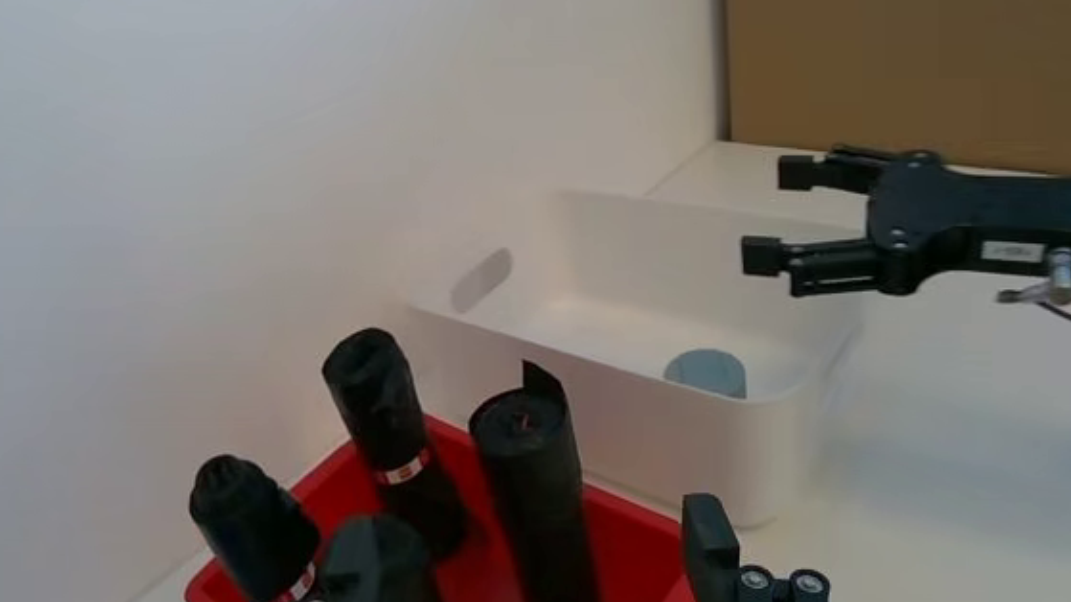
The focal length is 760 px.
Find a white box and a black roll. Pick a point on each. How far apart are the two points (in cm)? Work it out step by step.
White box: at (602, 284), depth ~ 66.8 cm
Black roll: at (522, 432), depth ~ 33.4 cm
Offset across the image ~ 10.4 cm
Depth offset = 66.8 - 33.4 = 33.4 cm
Straight-line distance = sqrt(offset across the image**2 + depth offset**2) = sqrt(10.4**2 + 33.4**2) = 35.0 cm
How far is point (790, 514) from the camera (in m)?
0.467
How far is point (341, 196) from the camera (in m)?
0.561
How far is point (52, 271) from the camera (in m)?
0.421
